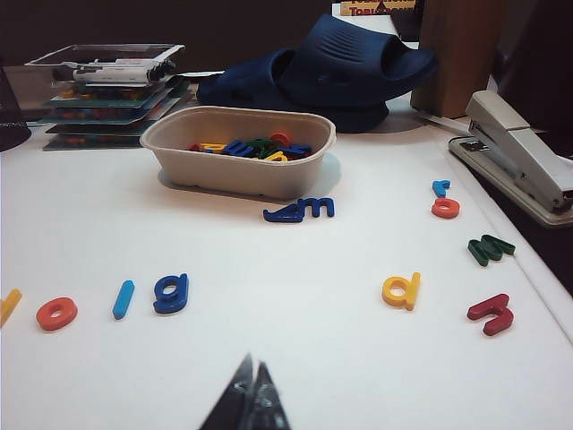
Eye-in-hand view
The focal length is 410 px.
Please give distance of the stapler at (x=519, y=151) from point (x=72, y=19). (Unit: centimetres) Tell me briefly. The vector from the stapler at (x=519, y=151) to point (x=72, y=19) has a length of 63.9 centimetres.
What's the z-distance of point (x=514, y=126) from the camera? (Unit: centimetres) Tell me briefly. Along the camera's viewing axis, point (x=514, y=126) is 37.0 centimetres out.
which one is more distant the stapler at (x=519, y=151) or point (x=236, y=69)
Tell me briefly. Between the stapler at (x=519, y=151) and point (x=236, y=69), the one lying at greater depth is point (x=236, y=69).
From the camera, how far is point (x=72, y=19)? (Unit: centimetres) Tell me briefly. Seen from the camera, point (x=72, y=19) lies at a depth of 61.9 centimetres.
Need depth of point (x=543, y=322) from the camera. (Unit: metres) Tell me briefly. Seen from the camera, point (x=543, y=322) lies at a depth of 0.260 metres.
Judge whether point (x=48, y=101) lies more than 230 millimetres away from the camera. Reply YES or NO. YES
